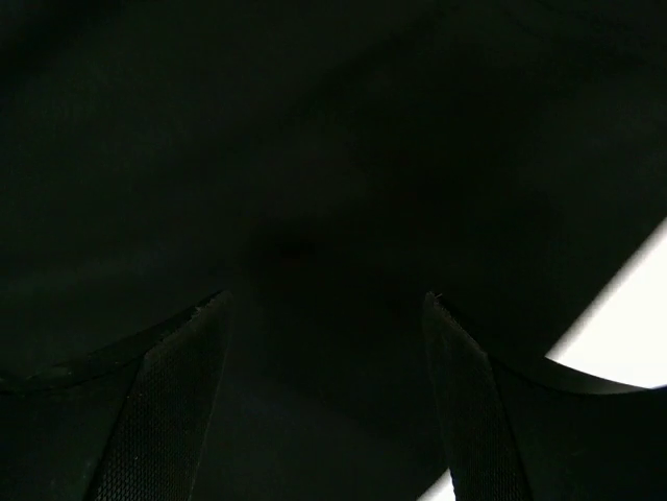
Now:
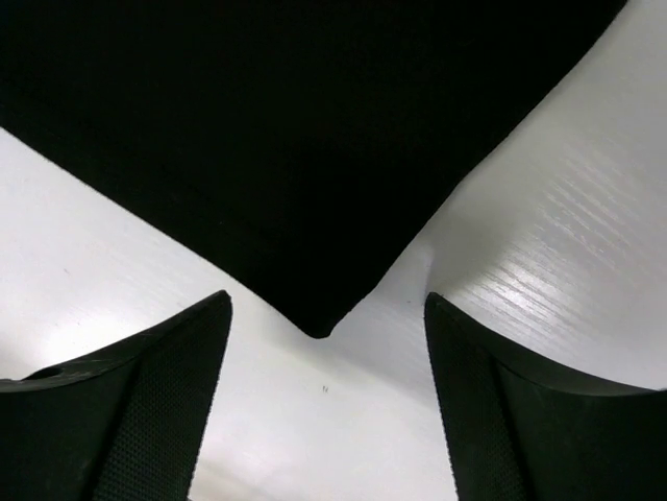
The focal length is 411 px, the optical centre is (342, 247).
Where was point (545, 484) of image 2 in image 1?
on the gripper
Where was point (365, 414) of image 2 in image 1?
out of view
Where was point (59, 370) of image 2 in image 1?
on the gripper
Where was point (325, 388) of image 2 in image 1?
out of view
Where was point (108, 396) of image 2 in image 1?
on the gripper
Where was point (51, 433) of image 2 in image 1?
on the gripper
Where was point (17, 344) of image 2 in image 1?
out of view
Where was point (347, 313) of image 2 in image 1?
out of view
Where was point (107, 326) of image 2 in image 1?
out of view
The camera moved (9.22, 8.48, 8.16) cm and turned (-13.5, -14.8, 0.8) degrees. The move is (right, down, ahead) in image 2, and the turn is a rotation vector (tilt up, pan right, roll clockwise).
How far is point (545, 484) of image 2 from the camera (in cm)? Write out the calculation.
In image 1: it moves with the camera, so can't triangulate
Depth ≈ 6.5 cm
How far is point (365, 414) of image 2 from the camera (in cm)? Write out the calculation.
In image 1: out of view, so can't triangulate
Depth ≈ 19.5 cm
